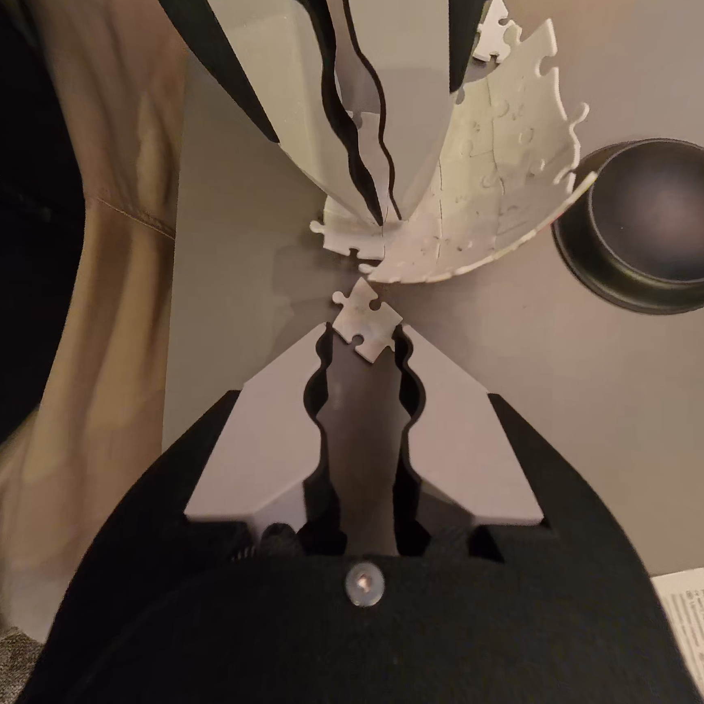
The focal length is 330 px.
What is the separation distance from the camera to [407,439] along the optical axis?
3.09 inches

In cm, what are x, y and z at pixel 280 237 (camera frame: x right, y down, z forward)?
(-3.5, -5.8, 17.0)

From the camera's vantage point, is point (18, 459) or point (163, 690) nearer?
point (163, 690)

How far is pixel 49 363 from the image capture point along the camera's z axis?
172 mm

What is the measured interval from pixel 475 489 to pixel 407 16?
0.12 metres

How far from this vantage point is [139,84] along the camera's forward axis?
0.22 m

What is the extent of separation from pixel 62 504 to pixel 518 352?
236mm

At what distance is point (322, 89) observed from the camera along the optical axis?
0.11 m

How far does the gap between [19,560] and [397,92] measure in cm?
26.5

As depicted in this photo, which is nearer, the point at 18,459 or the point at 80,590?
the point at 80,590

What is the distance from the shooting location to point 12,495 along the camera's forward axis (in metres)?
0.17

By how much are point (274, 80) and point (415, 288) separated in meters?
0.09

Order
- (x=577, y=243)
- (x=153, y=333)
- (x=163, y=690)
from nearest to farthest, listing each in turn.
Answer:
(x=163, y=690) < (x=577, y=243) < (x=153, y=333)

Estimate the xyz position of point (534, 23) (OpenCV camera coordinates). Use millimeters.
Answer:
(103, -185, 184)

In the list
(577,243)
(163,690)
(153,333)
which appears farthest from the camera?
(153,333)

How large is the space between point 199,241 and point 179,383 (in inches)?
2.87

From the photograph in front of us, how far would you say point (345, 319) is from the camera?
6.20 inches

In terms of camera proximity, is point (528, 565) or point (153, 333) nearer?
point (528, 565)

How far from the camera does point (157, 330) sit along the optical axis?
202 mm

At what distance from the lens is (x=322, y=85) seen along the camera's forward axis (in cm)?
10.8

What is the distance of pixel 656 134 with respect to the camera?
16.5cm

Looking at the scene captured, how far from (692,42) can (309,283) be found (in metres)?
0.25

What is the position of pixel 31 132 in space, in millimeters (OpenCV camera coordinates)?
(-153, -105, 166)
